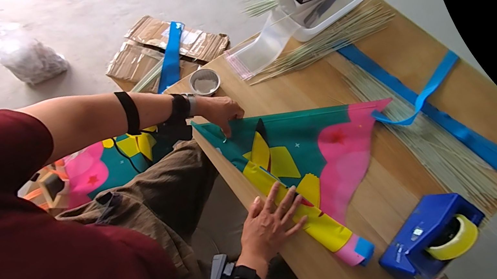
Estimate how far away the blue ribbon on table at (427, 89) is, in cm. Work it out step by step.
Edge pixels: (377, 120), (458, 56)
Real size: about 28.6 cm
Size in the image = sqrt((458 - 377)^2 + (120 - 56)^2) = 103 px
Focal length: about 230 px
Depth = focal length * real size / size in the image = 230 * 28.6 / 103 = 63.9 cm
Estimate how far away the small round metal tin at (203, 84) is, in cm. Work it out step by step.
Edge pixels: (189, 82), (220, 82)
Real size: about 8.7 cm
Size in the image = 220 - 189 = 31 px
Depth = focal length * real size / size in the image = 230 * 8.7 / 31 = 64.5 cm
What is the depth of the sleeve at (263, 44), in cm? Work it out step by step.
Edge pixels: (235, 72), (291, 19)
Real size: about 23.0 cm
Size in the image = sqrt((291 - 235)^2 + (72 - 19)^2) = 77 px
Depth = focal length * real size / size in the image = 230 * 23.0 / 77 = 68.7 cm
